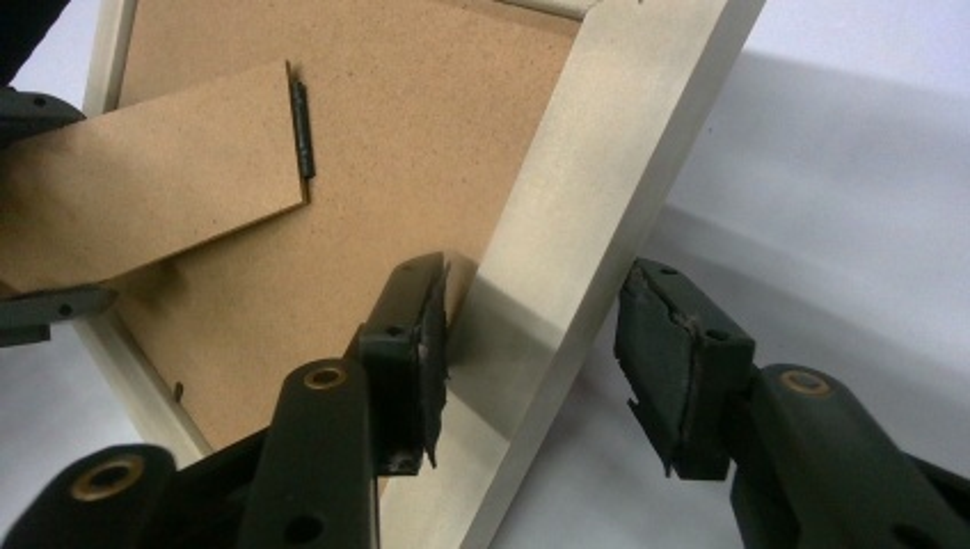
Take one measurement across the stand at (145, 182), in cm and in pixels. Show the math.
True size ≈ 4.8 cm
Edge pixels: (123, 109), (168, 255)
Size in the image = √((168 - 123)² + (255 - 109)²) = 153 px
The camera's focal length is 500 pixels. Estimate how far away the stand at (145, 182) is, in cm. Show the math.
Depth = focal length · true size / size in the image = 500 · 4.8 / 153 = 15.7 cm
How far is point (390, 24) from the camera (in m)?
0.134
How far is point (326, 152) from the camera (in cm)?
14.8
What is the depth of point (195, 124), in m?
0.156
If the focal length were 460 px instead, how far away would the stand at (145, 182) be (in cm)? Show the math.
Depth = focal length · true size / size in the image = 460 · 4.8 / 153 = 14.4 cm
